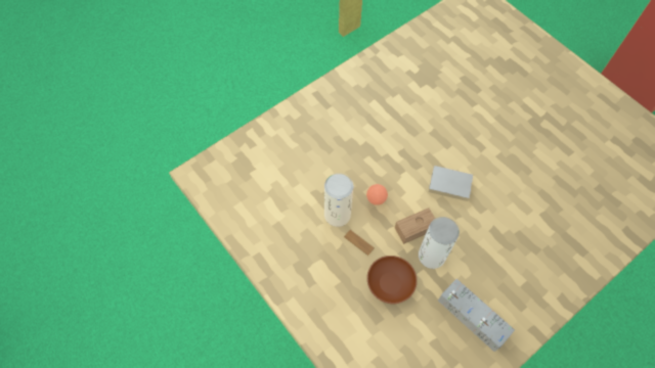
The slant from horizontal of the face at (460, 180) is 0°.
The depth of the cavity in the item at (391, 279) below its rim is 24 mm.
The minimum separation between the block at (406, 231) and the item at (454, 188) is 50 mm.
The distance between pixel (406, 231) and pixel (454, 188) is 149 mm.
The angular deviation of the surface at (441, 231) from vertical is 90°.
